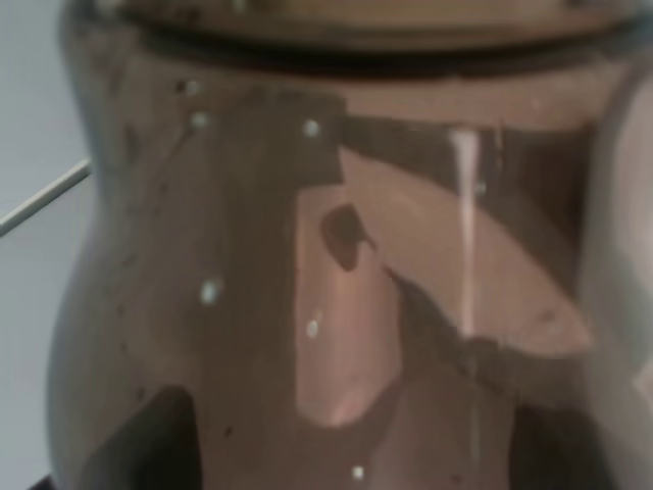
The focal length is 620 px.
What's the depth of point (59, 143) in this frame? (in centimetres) roughly 34.8 centimeters
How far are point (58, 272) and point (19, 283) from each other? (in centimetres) roughly 1.9 centimeters
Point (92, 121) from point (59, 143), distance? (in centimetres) roughly 2.5 centimeters
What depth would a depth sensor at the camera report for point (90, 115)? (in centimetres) roughly 34.2 centimeters
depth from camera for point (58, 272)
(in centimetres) roughly 33.6 centimeters
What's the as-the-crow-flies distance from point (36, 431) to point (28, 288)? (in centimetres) roughly 7.4 centimeters
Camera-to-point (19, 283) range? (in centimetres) roughly 33.0 centimeters
